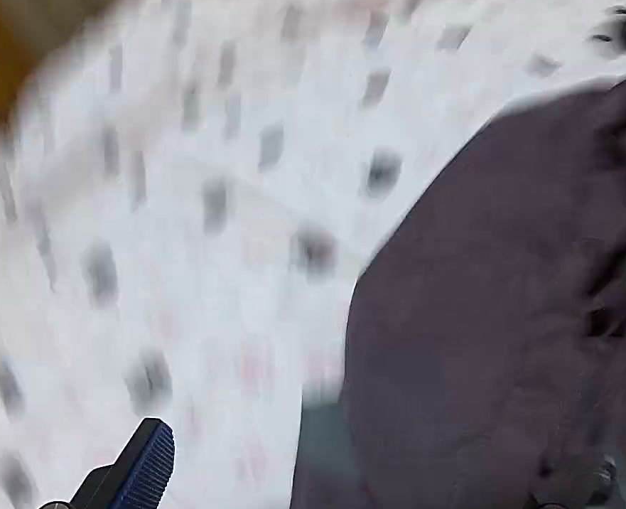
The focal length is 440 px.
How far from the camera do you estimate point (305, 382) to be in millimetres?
229

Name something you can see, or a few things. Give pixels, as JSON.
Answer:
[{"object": "purple garment", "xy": [497, 288]}]

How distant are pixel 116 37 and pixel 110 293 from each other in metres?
0.465

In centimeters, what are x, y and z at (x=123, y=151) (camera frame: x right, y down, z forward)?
(-24.5, -14.2, 52.6)

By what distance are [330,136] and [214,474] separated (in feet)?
0.942

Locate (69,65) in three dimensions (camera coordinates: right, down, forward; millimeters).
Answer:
(-381, -318, 575)

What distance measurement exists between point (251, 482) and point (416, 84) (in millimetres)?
369

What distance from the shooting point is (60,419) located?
9.96 inches

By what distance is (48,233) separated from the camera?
450mm

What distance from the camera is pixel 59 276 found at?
0.374m

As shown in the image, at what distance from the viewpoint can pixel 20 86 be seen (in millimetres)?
1328

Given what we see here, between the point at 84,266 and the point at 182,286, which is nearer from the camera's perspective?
the point at 182,286

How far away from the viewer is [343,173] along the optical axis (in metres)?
0.336

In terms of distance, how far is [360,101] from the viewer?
0.406 m

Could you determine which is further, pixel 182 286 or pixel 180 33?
pixel 180 33

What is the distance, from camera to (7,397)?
280 millimetres

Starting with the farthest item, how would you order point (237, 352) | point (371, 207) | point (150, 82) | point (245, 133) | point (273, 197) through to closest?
1. point (150, 82)
2. point (245, 133)
3. point (273, 197)
4. point (371, 207)
5. point (237, 352)

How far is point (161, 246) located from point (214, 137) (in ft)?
0.526
